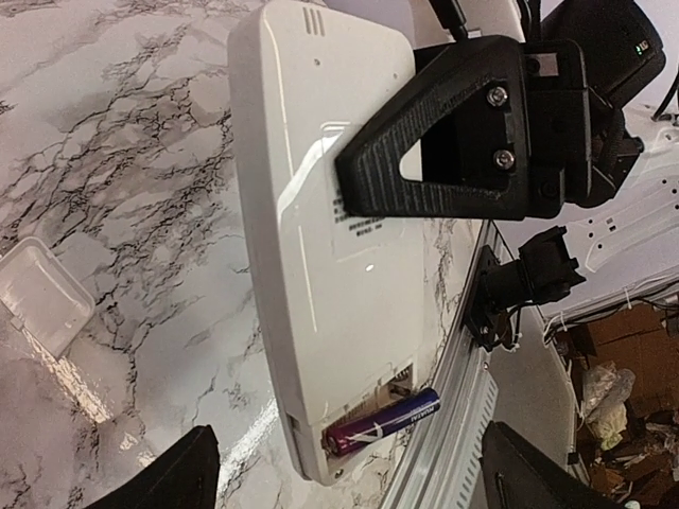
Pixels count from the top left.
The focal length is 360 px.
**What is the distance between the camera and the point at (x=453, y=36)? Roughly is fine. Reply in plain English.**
Approximately 12 cm.

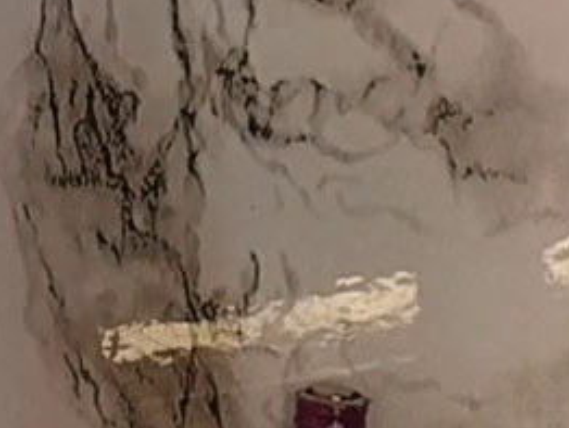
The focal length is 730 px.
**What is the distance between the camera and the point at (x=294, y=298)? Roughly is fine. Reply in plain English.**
Approximately 11 cm.

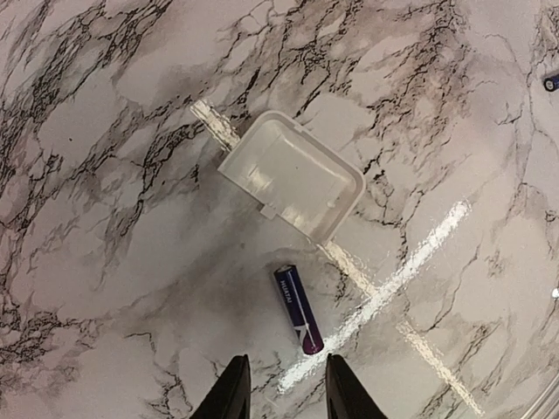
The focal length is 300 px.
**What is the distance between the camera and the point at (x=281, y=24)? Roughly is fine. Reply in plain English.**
Approximately 13 cm.

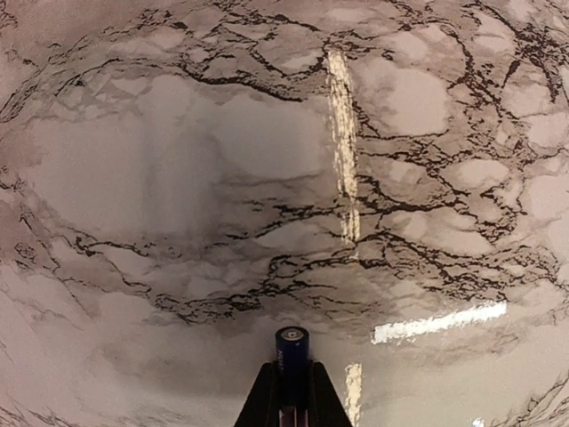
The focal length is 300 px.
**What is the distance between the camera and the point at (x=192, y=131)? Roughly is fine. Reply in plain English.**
Approximately 8 cm.

